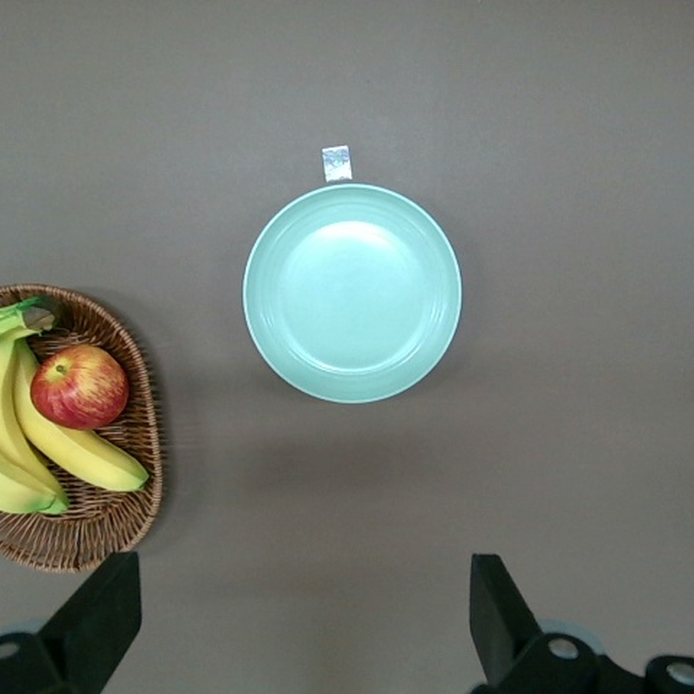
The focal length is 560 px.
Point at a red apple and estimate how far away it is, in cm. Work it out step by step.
Location: (80, 385)
Edge pixels: (40, 367), (123, 408)
Apparent size = sqrt((123 - 40)^2 + (408 - 367)^2) = 93 px
Actual size ≈ 7.8 cm
Distance from the camera = focal length * actual size / apparent size = 560 * 7.8 / 93 = 47.0 cm
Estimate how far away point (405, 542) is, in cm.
57.3
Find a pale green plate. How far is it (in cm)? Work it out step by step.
Location: (353, 289)
Edge pixels: (266, 224), (439, 362)
Apparent size = sqrt((439 - 266)^2 + (362 - 224)^2) = 221 px
Actual size ≈ 20.0 cm
Distance from the camera = focal length * actual size / apparent size = 560 * 20.0 / 221 = 50.7 cm
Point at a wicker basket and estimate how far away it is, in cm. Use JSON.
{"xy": [94, 528], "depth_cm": 56.2}
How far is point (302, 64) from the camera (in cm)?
49.8
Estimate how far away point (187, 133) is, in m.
0.507
